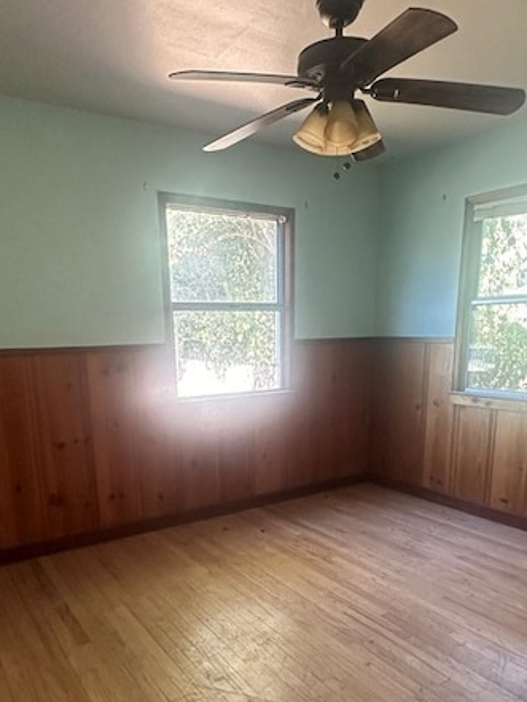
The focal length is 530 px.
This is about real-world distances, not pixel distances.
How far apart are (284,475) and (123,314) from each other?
5.50 feet

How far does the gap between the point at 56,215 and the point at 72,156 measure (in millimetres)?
329

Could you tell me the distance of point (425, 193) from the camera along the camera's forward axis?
4.10 m

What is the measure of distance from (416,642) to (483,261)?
2.58 meters

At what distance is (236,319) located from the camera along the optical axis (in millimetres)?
3769

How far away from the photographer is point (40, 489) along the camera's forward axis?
3010 millimetres

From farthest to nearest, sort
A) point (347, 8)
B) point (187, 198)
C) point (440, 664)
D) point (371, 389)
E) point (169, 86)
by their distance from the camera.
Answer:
1. point (371, 389)
2. point (187, 198)
3. point (169, 86)
4. point (347, 8)
5. point (440, 664)

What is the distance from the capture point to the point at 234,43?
260 cm

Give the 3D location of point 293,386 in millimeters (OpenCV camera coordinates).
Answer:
(226, 309, 4021)

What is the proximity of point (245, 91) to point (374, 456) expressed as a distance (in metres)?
2.79

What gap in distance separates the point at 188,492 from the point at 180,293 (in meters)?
1.31

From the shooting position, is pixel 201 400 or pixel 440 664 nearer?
pixel 440 664

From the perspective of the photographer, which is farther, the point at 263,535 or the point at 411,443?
the point at 411,443

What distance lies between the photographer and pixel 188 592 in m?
2.51

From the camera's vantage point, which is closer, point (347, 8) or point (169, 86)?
point (347, 8)

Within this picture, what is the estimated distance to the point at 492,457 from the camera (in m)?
3.53

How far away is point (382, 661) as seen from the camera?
1.91 m

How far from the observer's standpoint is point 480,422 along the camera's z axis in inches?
144

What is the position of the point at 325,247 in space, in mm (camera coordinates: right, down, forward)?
(455, -690, 4173)

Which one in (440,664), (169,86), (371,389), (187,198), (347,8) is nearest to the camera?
(440,664)

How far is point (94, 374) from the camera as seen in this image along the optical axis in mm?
3212

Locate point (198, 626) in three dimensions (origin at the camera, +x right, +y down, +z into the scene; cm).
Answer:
(-29, 124, 218)

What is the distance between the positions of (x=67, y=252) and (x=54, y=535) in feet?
5.38
